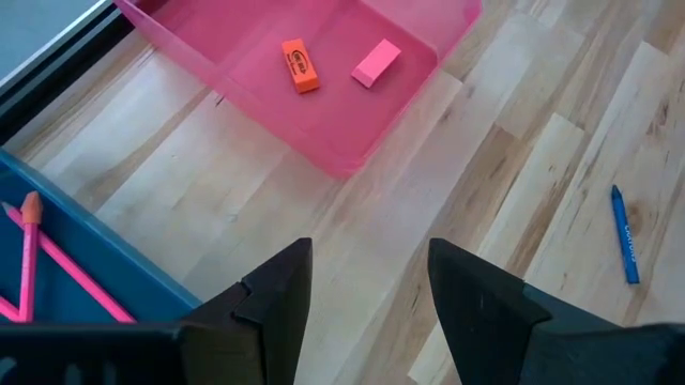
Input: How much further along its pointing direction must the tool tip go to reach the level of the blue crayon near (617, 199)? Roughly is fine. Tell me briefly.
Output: Something like 8 inches.
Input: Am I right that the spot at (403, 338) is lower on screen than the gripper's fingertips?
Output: Yes.
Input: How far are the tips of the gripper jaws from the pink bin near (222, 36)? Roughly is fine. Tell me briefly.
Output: approx 12 inches
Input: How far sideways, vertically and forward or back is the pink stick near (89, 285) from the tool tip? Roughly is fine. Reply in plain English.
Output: Roughly 8 inches to the left, 4 inches down and 4 inches forward.
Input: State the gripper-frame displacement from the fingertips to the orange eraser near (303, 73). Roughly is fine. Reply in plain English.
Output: 2 inches to the left, 2 inches up and 9 inches forward, relative to the hand.
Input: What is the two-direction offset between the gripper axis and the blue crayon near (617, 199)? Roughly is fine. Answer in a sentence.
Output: The gripper should go 9 inches to the right and 2 inches down.
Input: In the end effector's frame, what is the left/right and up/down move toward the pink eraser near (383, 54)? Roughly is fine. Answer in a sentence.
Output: Move the gripper 1 inch to the right and 3 inches up.
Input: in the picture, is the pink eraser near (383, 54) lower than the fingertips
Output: No.
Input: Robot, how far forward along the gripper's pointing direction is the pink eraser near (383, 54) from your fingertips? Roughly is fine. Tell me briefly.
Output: Estimated 10 inches.
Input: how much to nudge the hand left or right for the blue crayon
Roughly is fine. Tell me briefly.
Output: About 9 inches to the right.
